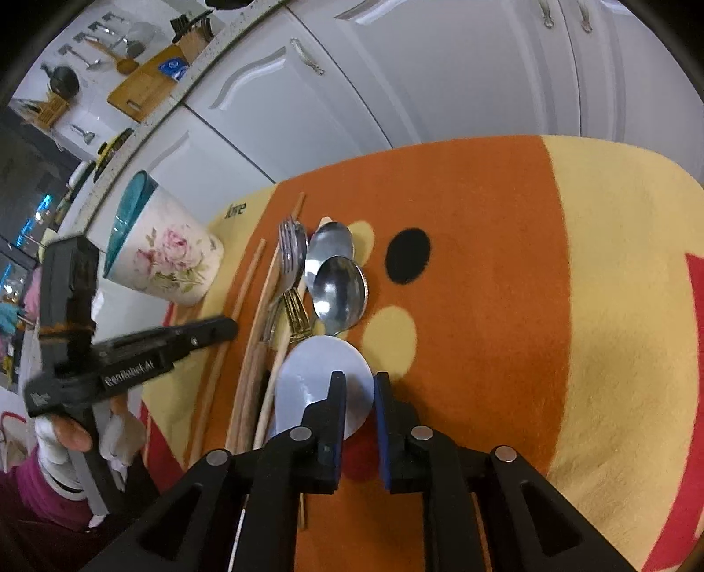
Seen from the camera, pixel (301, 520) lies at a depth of 11.7 centimeters.
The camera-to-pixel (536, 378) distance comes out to 9.2 centimeters.
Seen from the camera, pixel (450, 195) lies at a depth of 14.8 centimeters.
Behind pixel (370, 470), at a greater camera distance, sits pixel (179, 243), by 11.0 centimeters.
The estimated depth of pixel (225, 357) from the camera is 20.4 centimeters.
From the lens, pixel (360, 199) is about 18.9 centimeters away.
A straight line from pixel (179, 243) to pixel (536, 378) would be 29.8 centimeters long.
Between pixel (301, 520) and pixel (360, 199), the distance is 21.5 centimeters.
